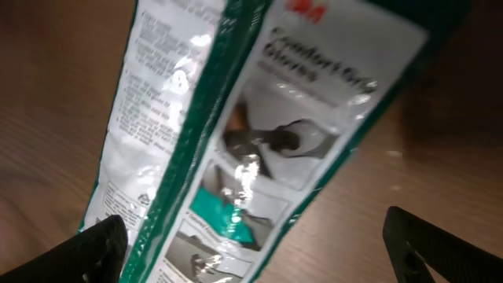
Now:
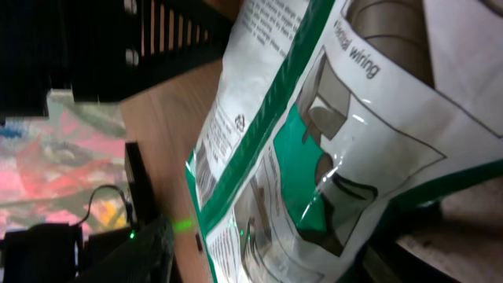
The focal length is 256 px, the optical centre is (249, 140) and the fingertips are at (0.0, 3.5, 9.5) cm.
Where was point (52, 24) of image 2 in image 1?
out of view
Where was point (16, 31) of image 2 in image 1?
out of view
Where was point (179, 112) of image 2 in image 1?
[38, 191]
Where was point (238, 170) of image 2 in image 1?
[154, 231]
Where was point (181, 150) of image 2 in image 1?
[55, 227]
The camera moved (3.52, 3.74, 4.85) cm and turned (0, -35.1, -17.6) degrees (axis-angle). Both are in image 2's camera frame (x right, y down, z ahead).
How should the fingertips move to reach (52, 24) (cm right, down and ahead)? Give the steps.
Same point in image 1: out of view, so can't triangulate
Depth ≈ 8.3 cm
Right of the camera = (x − centre x) × depth / focal length = (52 − 249) × 8.3 / 256 = -6.4 cm
Down from the camera = (y − centre y) × depth / focal length = (24 − 140) × 8.3 / 256 = -3.8 cm
From the fingertips = (right, down, depth) − fingertips = (-6.4, -3.8, 8.3) − (0.0, 3.5, 9.5) = (-6.4, -7.3, -1.2) cm
Between the fingers? no
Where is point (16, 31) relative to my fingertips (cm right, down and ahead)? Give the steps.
Same point in image 1: out of view, so can't triangulate
Depth ≈ 7.6 cm
Right of the camera = (x − centre x) × depth / focal length = (16 − 249) × 7.6 / 256 = -6.9 cm
Down from the camera = (y − centre y) × depth / focal length = (31 − 140) × 7.6 / 256 = -3.2 cm
From the fingertips = (right, down, depth) − fingertips = (-6.9, -3.2, 7.6) − (0.0, 3.5, 9.5) = (-6.9, -6.7, -1.9) cm
Between the fingers? no
